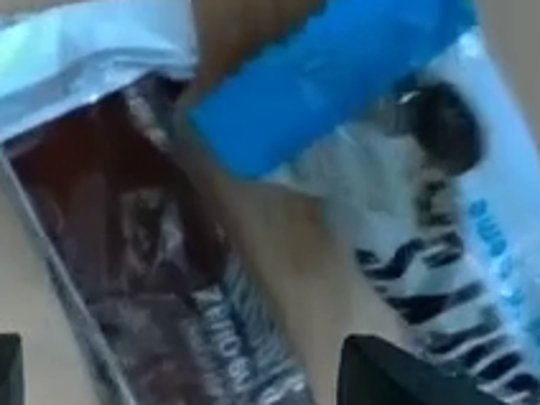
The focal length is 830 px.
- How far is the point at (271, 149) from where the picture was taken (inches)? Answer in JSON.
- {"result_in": 3.9}
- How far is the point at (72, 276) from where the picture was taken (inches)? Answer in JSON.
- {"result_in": 3.8}
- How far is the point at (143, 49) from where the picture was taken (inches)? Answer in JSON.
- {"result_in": 3.5}
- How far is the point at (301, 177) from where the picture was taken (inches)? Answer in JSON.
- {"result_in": 4.0}
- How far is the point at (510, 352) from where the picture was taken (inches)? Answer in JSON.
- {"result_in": 4.4}
